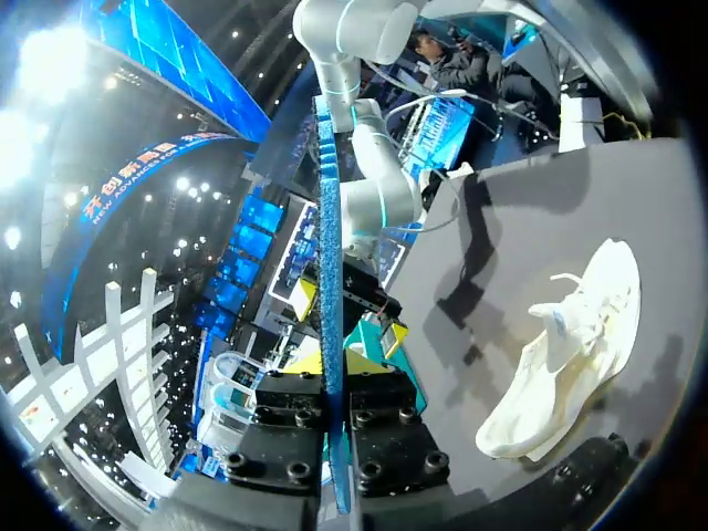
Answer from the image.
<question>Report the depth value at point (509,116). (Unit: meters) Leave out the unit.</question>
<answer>1.586</answer>
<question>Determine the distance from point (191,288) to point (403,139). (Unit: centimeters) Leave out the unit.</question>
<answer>685.2</answer>
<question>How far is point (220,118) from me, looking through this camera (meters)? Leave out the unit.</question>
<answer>3.581</answer>
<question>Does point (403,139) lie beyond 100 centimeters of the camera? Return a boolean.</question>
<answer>True</answer>
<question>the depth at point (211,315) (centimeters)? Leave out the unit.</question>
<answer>633.0</answer>
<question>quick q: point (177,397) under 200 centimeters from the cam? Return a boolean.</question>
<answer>False</answer>
